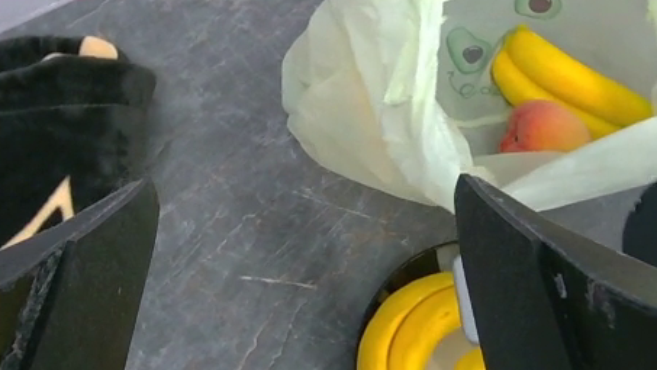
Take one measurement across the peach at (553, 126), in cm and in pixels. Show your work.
Real span ≈ 6.7 cm
Edge pixels: (508, 126), (586, 126)
Span in the image = 586 - 508 = 78 px
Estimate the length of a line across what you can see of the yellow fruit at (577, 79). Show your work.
Real span ≈ 3.8 cm
Edge pixels: (564, 102), (586, 66)
Span in the image = √((586 - 564)² + (102 - 66)²) = 42 px
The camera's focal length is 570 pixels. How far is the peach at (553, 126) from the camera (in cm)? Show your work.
Distance = focal length × real span / span in the image = 570 × 6.7 / 78 = 49.0 cm
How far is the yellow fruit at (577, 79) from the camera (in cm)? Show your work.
Distance = focal length × real span / span in the image = 570 × 3.8 / 42 = 51.6 cm
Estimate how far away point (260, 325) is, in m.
0.49
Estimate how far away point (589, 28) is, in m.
0.54
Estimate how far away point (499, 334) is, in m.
0.12
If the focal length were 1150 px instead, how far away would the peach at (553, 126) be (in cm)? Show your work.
Distance = focal length × real span / span in the image = 1150 × 6.7 / 78 = 98.8 cm
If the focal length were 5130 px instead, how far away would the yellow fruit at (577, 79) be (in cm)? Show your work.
Distance = focal length × real span / span in the image = 5130 × 3.8 / 42 = 464.1 cm
